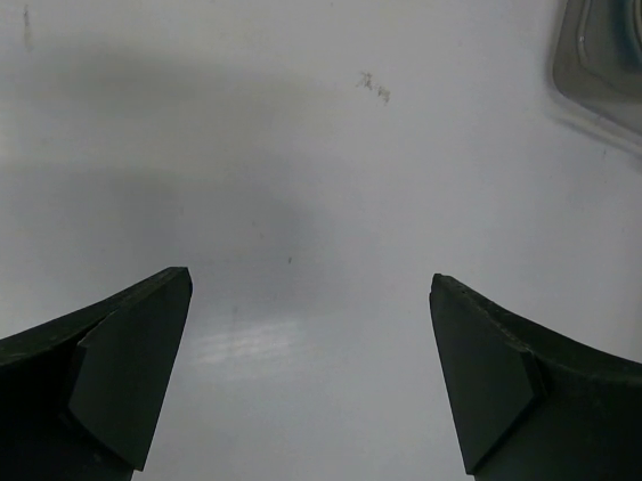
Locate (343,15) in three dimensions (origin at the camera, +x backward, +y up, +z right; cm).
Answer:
(-24.6, 12.5, 1.3)

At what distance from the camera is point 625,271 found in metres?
0.493

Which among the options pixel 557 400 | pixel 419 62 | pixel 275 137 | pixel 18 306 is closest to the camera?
pixel 557 400

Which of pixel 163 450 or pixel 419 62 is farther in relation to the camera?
pixel 419 62

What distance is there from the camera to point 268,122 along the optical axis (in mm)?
236

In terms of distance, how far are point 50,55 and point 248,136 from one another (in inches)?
3.59

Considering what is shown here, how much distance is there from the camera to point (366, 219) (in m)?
0.284

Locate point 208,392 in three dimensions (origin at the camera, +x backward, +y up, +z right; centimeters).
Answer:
(-24.9, -8.4, -6.2)

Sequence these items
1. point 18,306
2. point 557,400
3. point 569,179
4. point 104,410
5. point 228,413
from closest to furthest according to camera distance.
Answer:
point 557,400, point 104,410, point 18,306, point 228,413, point 569,179

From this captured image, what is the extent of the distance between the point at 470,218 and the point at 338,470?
8.11 inches

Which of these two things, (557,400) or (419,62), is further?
(419,62)

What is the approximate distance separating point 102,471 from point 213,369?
15.4 cm

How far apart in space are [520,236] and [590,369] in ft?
1.088

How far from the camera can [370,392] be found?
31.8cm

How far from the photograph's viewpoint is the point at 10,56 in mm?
173

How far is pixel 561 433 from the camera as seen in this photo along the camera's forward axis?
67 mm

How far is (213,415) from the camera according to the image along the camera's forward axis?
25.5 cm

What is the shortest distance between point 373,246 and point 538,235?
0.609ft

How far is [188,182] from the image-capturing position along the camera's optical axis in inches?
8.67

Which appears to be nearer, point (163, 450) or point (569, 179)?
point (163, 450)

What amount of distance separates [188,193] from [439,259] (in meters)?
0.189

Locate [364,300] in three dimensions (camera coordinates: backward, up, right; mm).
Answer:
(-296, -39, 29)

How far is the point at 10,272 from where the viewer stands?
18.8cm
